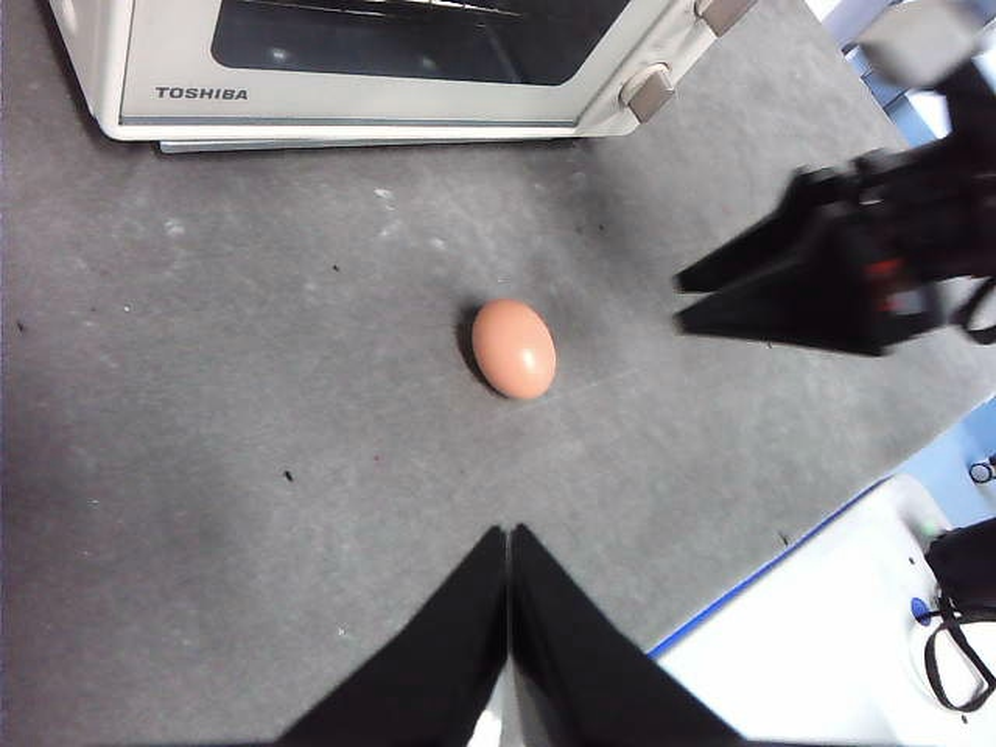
**What's the remaining forward stroke to the egg at pixel column 514, row 347?**
25.4 cm

**What would it take, sideways and vertically, for the arm to point at the oven at pixel column 391, row 105?**
Left: 6.6 cm and up: 7.3 cm

**aligned with the egg at pixel column 514, row 347 within 2 cm? (yes/no)**
No

**Still short of the oven at pixel column 391, row 105 after the jaws advance 22 cm straight ahead? (yes/no)**
Yes

